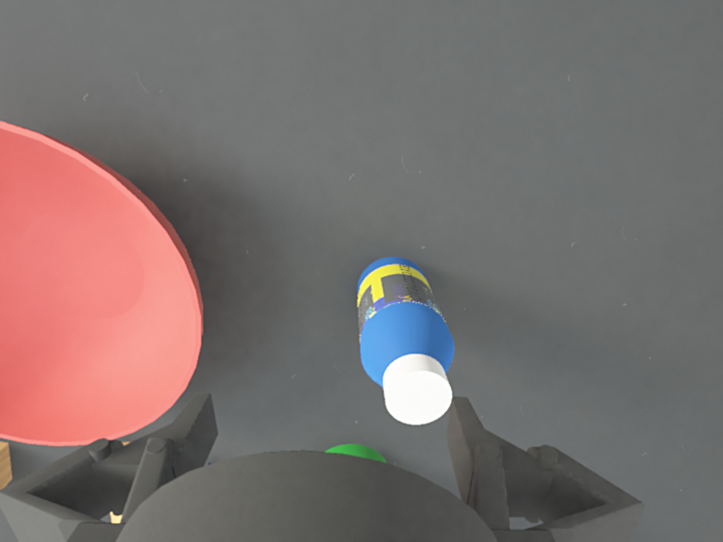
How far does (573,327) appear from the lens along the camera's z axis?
30.2cm

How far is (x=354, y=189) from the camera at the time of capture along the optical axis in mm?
256

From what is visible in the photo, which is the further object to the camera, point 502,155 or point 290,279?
point 290,279

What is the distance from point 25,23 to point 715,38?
0.39m

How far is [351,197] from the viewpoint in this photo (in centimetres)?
25.8

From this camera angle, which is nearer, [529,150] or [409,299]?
[409,299]

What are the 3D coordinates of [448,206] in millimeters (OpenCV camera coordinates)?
(58, -43, 262)

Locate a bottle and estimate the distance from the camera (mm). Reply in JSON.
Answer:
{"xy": [405, 339], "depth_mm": 190}

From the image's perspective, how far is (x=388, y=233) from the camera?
0.27 meters

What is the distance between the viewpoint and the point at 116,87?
22.9 centimetres

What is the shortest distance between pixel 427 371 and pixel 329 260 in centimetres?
12.6

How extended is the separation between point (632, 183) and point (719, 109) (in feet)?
0.20

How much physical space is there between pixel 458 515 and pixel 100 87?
277 millimetres

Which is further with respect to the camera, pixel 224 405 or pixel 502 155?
pixel 224 405

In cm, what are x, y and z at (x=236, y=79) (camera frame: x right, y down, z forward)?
(-7.3, -11.2, 22.9)

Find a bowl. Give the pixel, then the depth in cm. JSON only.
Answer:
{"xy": [86, 298], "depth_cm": 27.5}

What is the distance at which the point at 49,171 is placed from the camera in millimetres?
231

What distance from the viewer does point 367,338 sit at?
8.03 inches

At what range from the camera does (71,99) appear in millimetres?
230
